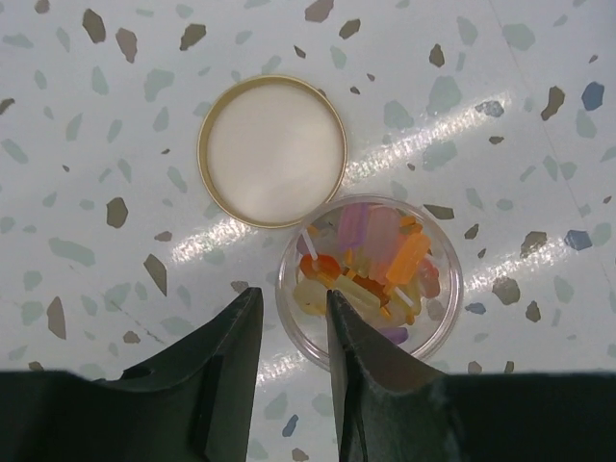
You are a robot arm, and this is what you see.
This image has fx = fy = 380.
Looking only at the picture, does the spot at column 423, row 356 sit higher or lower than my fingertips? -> Lower.
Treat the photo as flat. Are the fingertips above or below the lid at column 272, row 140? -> Below.
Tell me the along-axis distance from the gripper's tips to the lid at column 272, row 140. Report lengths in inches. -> About 4.2 in.
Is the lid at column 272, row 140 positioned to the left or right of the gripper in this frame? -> Left.
